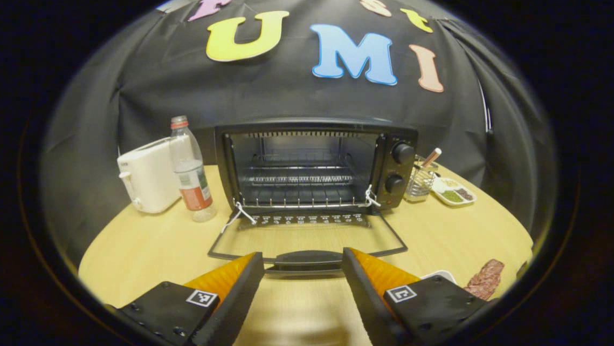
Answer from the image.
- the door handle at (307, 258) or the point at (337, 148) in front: door handle at (307, 258)
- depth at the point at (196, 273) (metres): 0.18
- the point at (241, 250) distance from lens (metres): 0.25
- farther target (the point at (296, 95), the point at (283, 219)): point at (296, 95)
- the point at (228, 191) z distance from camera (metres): 0.31
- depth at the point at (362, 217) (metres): 0.34
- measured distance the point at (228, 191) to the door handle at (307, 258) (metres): 0.20
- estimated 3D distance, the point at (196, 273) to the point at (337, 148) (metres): 0.55
